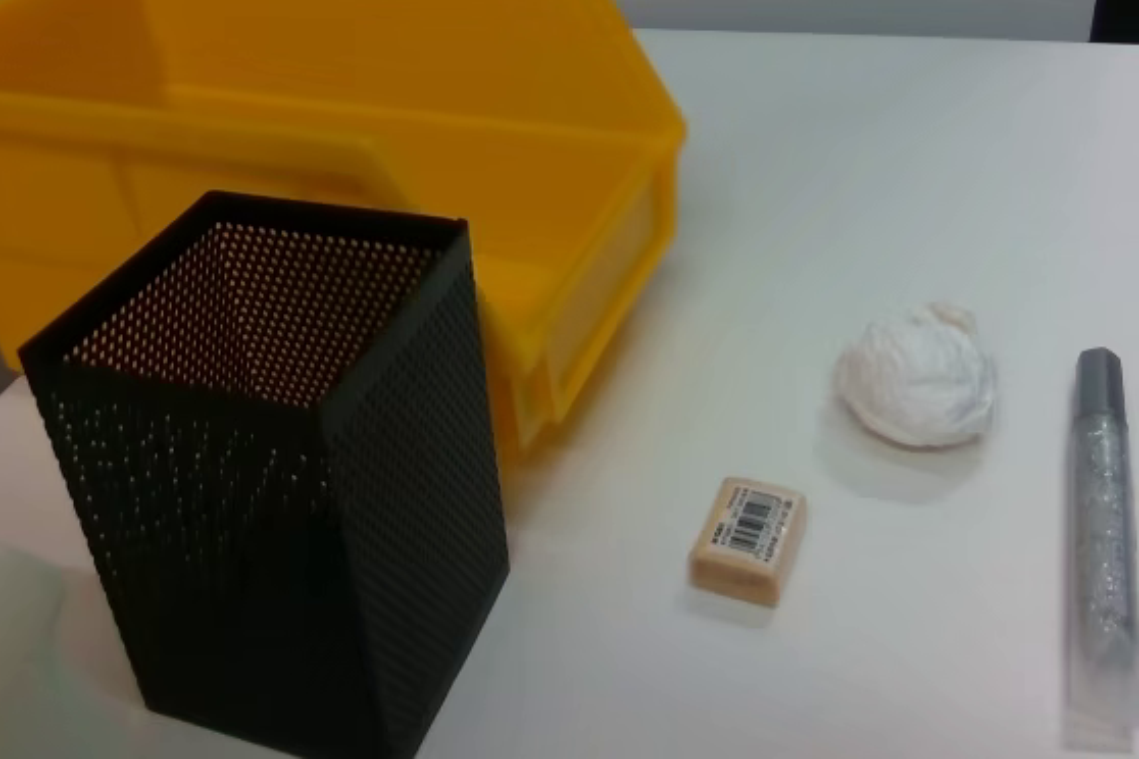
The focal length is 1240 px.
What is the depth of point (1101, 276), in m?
0.419
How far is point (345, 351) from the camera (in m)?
0.313
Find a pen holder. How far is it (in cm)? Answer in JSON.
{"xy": [286, 464], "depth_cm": 23.7}
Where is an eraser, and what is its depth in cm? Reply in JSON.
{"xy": [746, 537], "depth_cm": 31.9}
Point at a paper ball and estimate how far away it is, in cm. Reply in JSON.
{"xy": [913, 378], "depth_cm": 34.3}
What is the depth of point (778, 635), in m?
0.308
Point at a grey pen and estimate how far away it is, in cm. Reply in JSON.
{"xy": [1097, 525], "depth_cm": 31.4}
